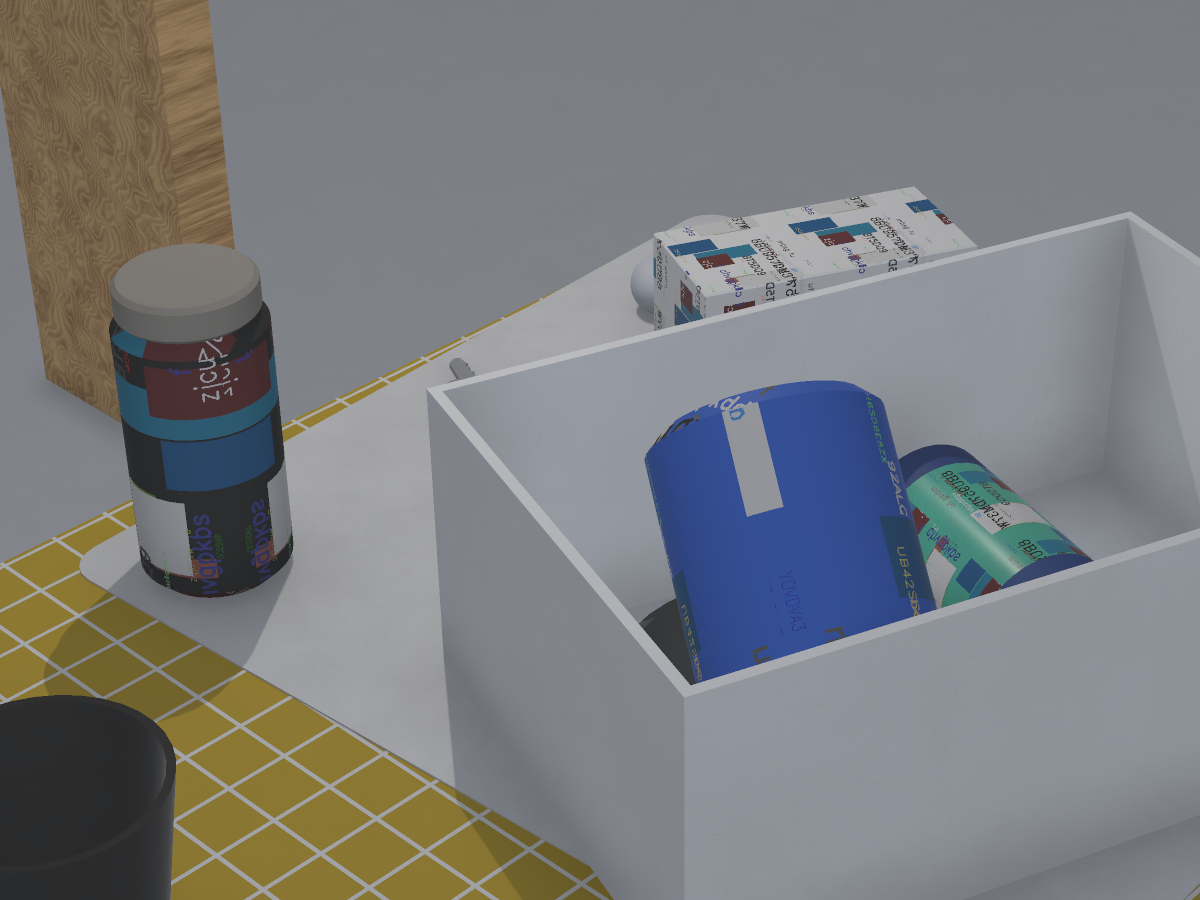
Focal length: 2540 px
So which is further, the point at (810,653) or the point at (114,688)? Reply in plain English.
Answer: Measured from the camera, the farther of the point at (810,653) and the point at (114,688) is the point at (114,688).
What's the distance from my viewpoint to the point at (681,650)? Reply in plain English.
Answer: The point at (681,650) sits 924 millimeters from the camera.
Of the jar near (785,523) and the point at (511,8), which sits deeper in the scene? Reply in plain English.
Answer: Comparing the jar near (785,523) with the point at (511,8), the object at greater depth is the point at (511,8).
